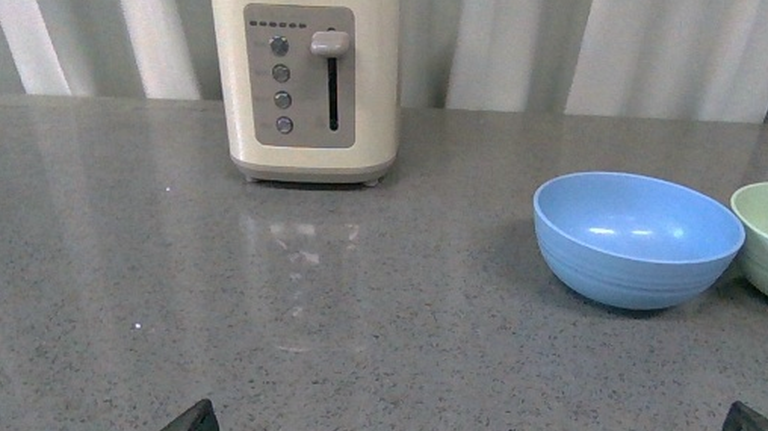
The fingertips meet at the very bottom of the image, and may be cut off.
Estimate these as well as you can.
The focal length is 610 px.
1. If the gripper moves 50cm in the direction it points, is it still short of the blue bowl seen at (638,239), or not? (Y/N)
N.
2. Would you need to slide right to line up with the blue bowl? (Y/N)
Y.
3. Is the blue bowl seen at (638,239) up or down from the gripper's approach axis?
Down.
